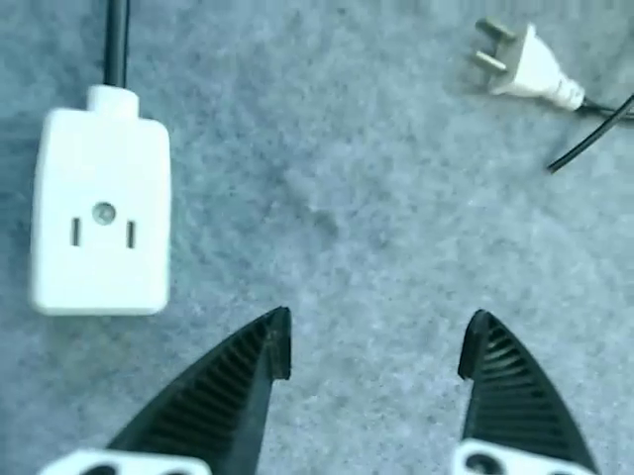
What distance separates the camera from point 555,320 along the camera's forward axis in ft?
0.580

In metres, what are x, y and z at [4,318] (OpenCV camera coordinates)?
(-0.083, 0.021, 0.115)

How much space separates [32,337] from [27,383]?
1.2 centimetres

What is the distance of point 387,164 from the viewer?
0.488ft

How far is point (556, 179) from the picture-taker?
0.174 metres

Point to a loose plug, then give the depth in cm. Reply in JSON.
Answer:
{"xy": [525, 64], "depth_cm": 15.0}

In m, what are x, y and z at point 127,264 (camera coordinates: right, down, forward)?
(-0.048, 0.006, 0.106)

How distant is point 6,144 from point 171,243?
4.7cm

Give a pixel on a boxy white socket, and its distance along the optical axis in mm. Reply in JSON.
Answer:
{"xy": [100, 228], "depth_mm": 104}

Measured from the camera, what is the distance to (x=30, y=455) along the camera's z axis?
0.119m

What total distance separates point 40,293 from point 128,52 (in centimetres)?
6.6

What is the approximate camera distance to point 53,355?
0.119 meters

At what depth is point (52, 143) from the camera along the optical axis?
0.329ft

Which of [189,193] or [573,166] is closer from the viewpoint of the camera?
[189,193]

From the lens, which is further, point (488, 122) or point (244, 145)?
point (488, 122)

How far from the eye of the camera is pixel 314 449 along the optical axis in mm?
146

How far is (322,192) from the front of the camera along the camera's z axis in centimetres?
14.1

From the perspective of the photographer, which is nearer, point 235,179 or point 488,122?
point 235,179
